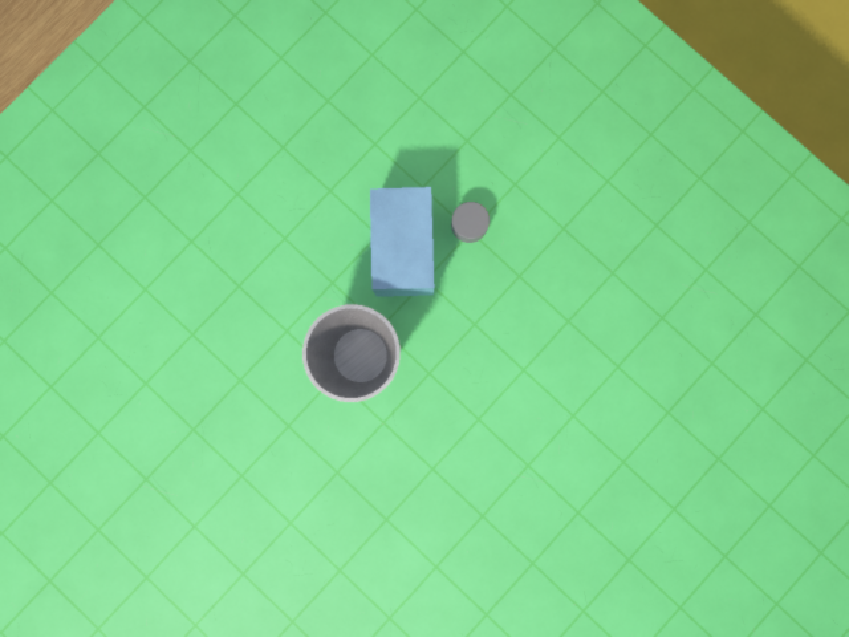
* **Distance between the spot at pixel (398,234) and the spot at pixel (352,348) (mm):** 113
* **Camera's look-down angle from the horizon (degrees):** 86
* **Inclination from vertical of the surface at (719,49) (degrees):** 0
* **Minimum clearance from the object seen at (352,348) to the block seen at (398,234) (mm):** 20
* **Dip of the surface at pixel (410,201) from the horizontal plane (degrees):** 0
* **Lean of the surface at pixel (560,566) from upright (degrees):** 90
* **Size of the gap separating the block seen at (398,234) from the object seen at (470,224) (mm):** 18
